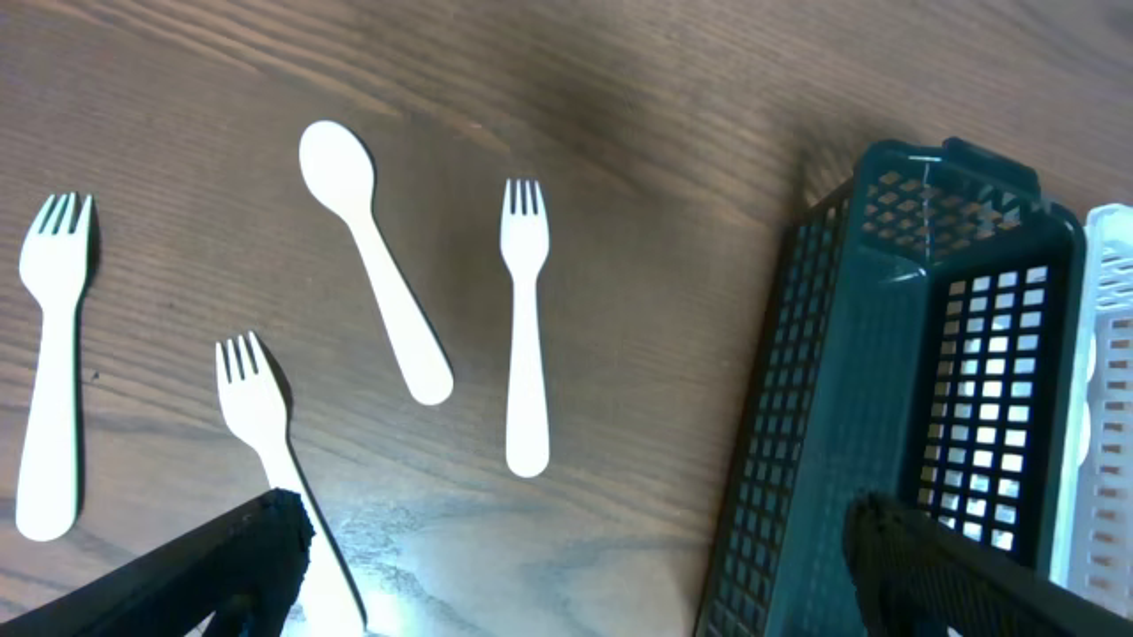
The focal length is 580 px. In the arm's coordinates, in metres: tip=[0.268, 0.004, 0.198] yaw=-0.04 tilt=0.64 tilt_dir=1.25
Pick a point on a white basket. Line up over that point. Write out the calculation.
White basket: pixel (1091, 565)
Going straight down, the gripper lands at: (485, 446)
Offset right in the picture ≈ 0.360 m
Offset up in the picture ≈ -0.069 m
Picture right, in the arm's axes = (cos(yaw), sin(yaw)) = (cos(-0.04), sin(-0.04)) = (0.999, -0.040)
Picture up, in the arm's axes = (-sin(yaw), cos(yaw)) = (0.040, 0.999)
Move = offset right × picture right + offset up × picture up = 0.360 × (0.999, -0.040) + (-0.069) × (0.040, 0.999) = (0.357, -0.083) m
Target = tip + move = (0.268, 0.004) + (0.357, -0.083) = (0.625, -0.079) m
Length of the move = √(0.357² + (-0.083)²) = 0.367 m
Lined up already (within 0.02 m)? 0.367 ≥ 0.02, so no
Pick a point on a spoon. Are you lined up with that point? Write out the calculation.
Spoon: pixel (337, 165)
Going straight down, the gripper lands at: (485, 446)
Offset right in the picture ≈ -0.084 m
Offset up in the picture ≈ 0.145 m
Picture right, in the arm's axes = (cos(yaw), sin(yaw)) = (cos(-0.04), sin(-0.04)) = (0.999, -0.040)
Picture up, in the arm's axes = (-sin(yaw), cos(yaw)) = (0.040, 0.999)
Move = offset right × picture right + offset up × picture up = -0.084 × (0.999, -0.040) + 0.145 × (0.040, 0.999) = (-0.078, 0.148) m
Target = tip + move = (0.268, 0.004) + (-0.078, 0.148) = (0.190, 0.152) m
Length of the move = √((-0.078)² + 0.148²) = 0.167 m
Lined up (within 0.02 m)? 0.167 ≥ 0.02, so no
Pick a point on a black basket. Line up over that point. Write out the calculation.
Black basket: pixel (910, 379)
Going straight down, the gripper lands at: (485, 446)
Offset right in the picture ≈ 0.253 m
Offset up in the picture ≈ 0.040 m
Picture right, in the arm's axes = (cos(yaw), sin(yaw)) = (cos(-0.04), sin(-0.04)) = (0.999, -0.040)
Picture up, in the arm's axes = (-sin(yaw), cos(yaw)) = (0.040, 0.999)
Move = offset right × picture right + offset up × picture up = 0.253 × (0.999, -0.040) + 0.040 × (0.040, 0.999) = (0.254, 0.030) m
Target = tip + move = (0.268, 0.004) + (0.254, 0.030) = (0.522, 0.034) m
Length of the move = √(0.254² + 0.030²) = 0.256 m
Lined up already (within 0.02 m)? 0.256 ≥ 0.02, so no
